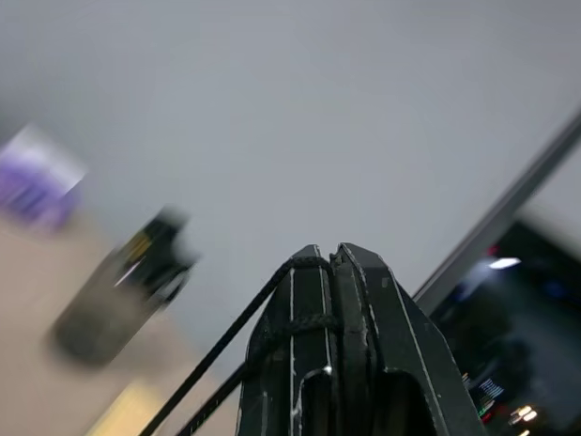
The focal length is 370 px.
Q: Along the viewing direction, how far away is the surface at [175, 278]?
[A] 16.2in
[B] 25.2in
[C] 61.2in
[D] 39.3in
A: [A] 16.2in
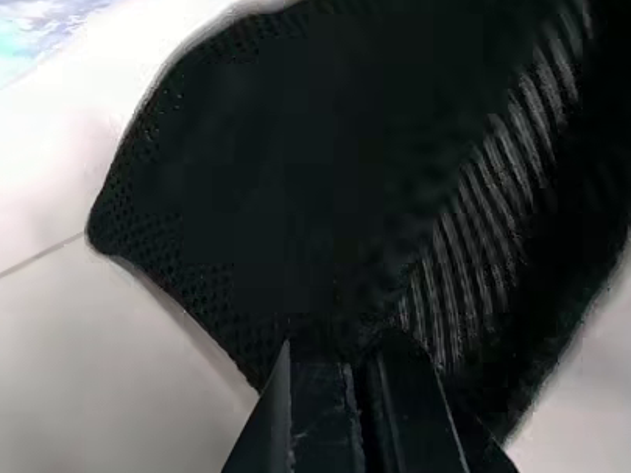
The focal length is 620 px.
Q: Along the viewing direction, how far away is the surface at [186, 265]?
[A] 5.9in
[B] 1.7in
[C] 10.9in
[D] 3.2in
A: [A] 5.9in
